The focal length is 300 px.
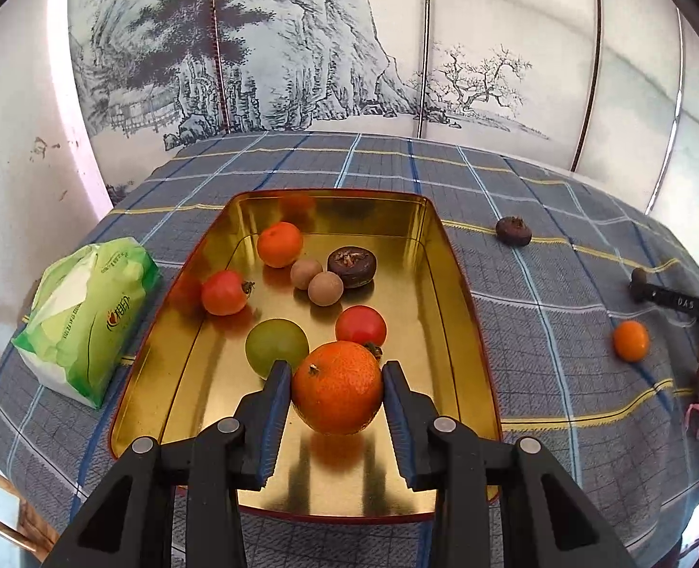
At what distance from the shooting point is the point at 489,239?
29.0 centimetres

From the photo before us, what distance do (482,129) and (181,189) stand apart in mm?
706

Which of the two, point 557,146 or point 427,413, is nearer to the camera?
point 427,413

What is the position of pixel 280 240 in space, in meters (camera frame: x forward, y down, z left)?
(0.226, -0.034, 0.053)

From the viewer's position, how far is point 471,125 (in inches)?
25.26

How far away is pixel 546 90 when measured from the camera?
521 millimetres

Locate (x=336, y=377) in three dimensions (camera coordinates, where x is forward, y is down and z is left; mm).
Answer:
(105, 35, 5)

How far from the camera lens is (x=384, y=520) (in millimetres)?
80

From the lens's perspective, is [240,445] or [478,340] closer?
[240,445]

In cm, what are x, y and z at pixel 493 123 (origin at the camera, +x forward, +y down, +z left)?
(62.5, -41.9, -37.8)

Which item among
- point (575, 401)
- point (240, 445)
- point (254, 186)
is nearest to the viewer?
point (240, 445)

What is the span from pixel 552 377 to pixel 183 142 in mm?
885

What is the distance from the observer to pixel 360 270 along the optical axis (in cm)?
21.7

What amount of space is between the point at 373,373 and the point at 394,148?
48.3cm

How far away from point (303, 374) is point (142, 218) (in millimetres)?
357

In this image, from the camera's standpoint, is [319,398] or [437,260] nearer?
[319,398]

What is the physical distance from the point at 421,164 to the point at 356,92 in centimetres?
32.7

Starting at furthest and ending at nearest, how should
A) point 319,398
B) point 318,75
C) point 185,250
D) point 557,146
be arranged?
point 557,146 > point 318,75 > point 185,250 > point 319,398

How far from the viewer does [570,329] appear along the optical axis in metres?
0.203

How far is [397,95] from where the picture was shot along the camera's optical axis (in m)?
0.610

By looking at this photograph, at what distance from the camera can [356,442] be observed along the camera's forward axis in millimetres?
145

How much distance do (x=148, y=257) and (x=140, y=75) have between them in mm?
700

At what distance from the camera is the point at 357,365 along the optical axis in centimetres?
10.9
